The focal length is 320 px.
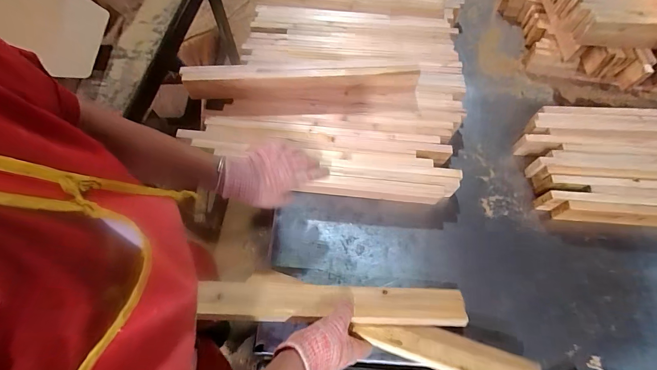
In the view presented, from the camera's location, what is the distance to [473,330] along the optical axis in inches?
22.04

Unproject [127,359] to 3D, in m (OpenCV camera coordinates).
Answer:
(-0.129, 0.112, 0.204)

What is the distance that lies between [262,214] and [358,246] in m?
0.856

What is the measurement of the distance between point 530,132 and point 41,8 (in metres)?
1.239

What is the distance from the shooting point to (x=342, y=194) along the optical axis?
26.27 inches

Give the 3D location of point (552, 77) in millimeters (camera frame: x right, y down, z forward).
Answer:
(565, -270, 801)

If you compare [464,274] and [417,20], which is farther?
[417,20]

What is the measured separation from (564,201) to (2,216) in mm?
786

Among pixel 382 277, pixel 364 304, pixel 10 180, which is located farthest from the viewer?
pixel 382 277

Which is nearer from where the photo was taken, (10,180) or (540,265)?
(10,180)

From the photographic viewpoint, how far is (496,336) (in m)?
0.559

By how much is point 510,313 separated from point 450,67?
0.541m

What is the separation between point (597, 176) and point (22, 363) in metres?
0.853

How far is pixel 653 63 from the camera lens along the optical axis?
0.690 metres

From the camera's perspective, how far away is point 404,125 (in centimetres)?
67.8

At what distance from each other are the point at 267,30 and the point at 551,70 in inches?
28.25

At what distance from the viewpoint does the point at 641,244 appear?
2.116ft

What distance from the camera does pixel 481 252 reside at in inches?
24.93

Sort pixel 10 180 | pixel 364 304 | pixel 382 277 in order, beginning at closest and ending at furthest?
1. pixel 10 180
2. pixel 364 304
3. pixel 382 277

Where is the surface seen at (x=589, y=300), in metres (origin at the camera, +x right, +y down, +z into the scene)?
(0.491, 0.217, 0.599)

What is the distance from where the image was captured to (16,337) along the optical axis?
0.558ft

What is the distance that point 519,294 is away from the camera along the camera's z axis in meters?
0.605

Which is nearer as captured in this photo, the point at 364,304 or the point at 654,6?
the point at 364,304
